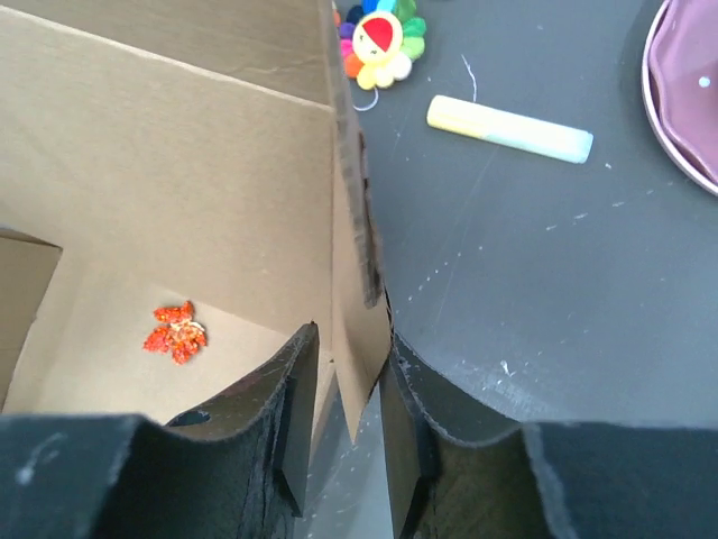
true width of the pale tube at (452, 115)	2.3 centimeters
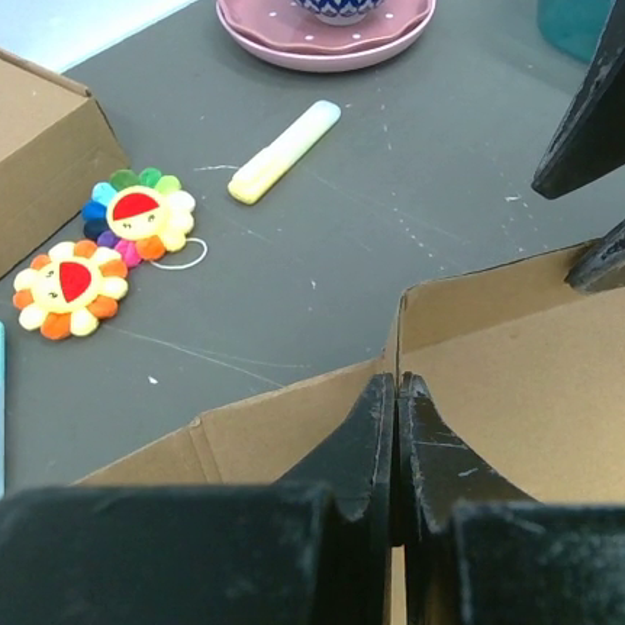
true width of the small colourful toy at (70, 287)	6.5 centimeters
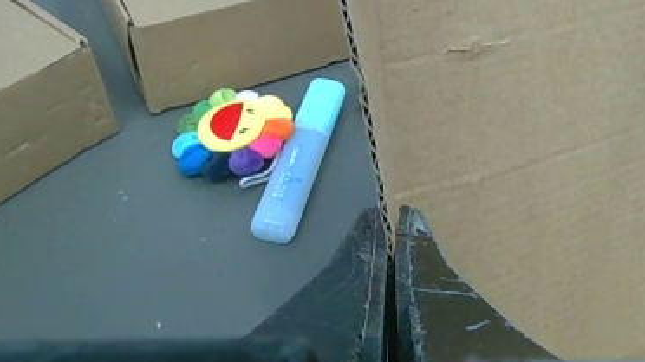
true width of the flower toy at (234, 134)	6.8 centimeters
